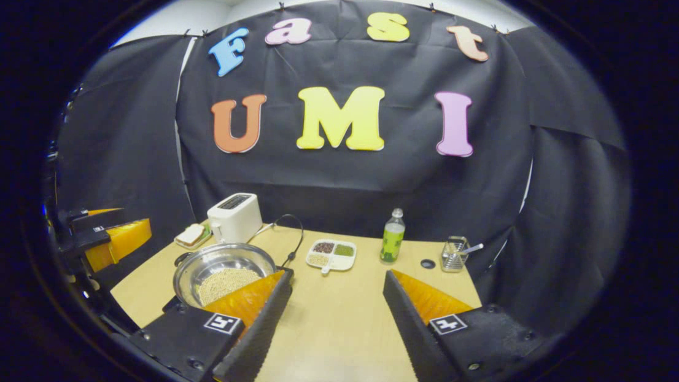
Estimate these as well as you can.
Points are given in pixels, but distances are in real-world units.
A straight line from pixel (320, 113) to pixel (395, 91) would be 32.2 centimetres long.
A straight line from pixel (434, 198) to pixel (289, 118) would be 72.1 centimetres long.
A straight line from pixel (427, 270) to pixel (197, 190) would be 120.6 centimetres long.
